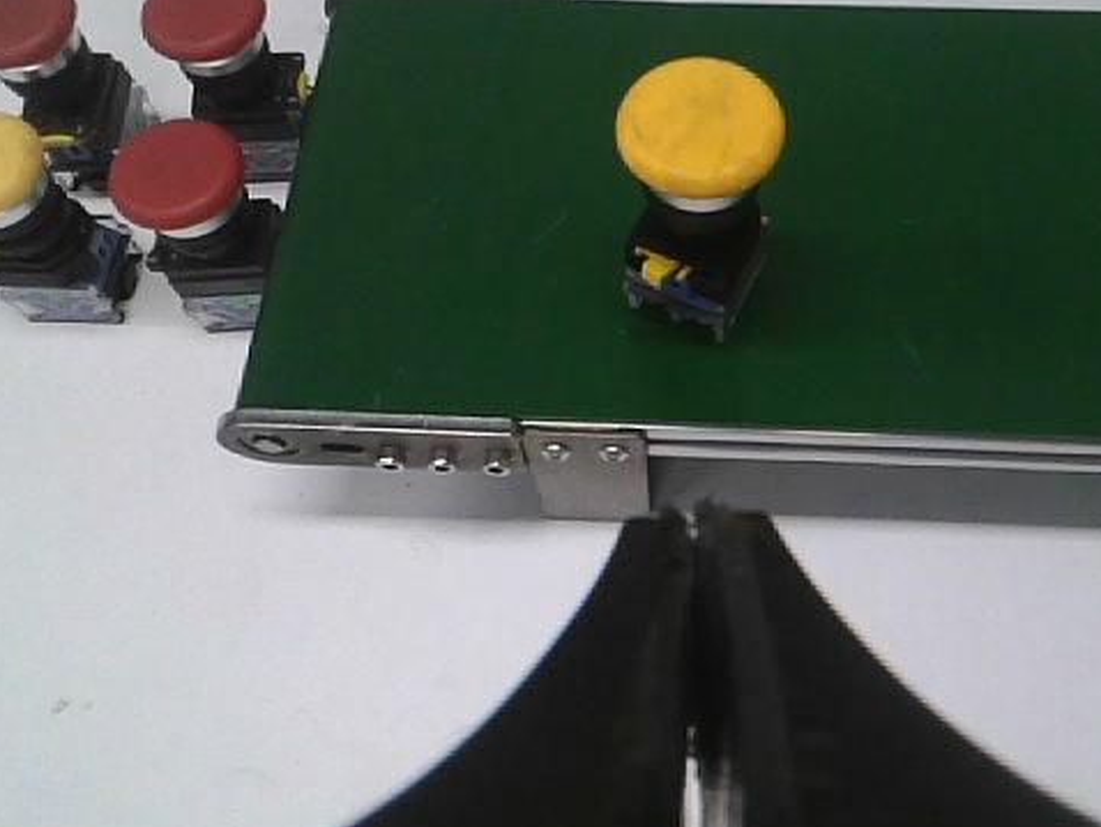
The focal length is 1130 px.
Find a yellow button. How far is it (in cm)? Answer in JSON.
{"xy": [699, 123], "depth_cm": 25.9}
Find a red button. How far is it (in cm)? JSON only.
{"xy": [19, 19], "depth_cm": 35.4}
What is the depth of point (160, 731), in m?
0.329
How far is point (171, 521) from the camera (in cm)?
35.8
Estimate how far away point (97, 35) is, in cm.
45.0
